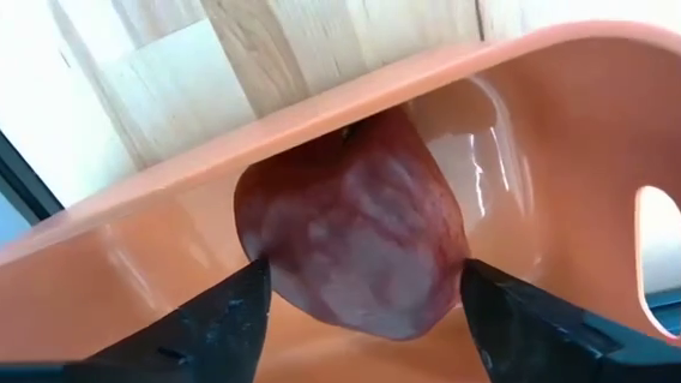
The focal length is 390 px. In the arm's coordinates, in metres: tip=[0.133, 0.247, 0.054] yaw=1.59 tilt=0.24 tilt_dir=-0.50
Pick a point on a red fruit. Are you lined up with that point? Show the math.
Red fruit: at (354, 234)
Where the gripper would land: (376, 281)
Gap right in the image ≈ -0.006 m
Gap up in the image ≈ 0.015 m
Image right, in the arm's axes = (cos(yaw), sin(yaw)) = (cos(1.59), sin(1.59)) = (-0.019, 1.000)
Image up, in the arm's axes = (-sin(yaw), cos(yaw)) = (-1.000, -0.019)
Move = gap right × image right + gap up × image up = -0.006 × (-0.019, 1.000) + 0.015 × (-1.000, -0.019) = (-0.015, -0.006) m
New position = tip + move = (0.133, 0.247) + (-0.015, -0.006) = (0.118, 0.241) m
Distance to move = √((-0.015)² + (-0.006)²) = 0.016 m
Lined up (within 0.02 m)? 0.016 < 0.02, so yes
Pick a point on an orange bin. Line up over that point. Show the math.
Orange bin: at (532, 156)
Where the gripper would land: (376, 281)
Gap right in the image ≈ 0.054 m
Gap up in the image ≈ 0.017 m
Image right, in the arm's axes = (cos(yaw), sin(yaw)) = (cos(1.59), sin(1.59)) = (-0.019, 1.000)
Image up, in the arm's axes = (-sin(yaw), cos(yaw)) = (-1.000, -0.019)
Move = gap right × image right + gap up × image up = 0.054 × (-0.019, 1.000) + 0.017 × (-1.000, -0.019) = (-0.018, 0.054) m
New position = tip + move = (0.133, 0.247) + (-0.018, 0.054) = (0.115, 0.301) m
Distance to move = √((-0.018)² + 0.054²) = 0.057 m
Lined up before the move (within 0.02 m)? 0.057 ≥ 0.02, so no
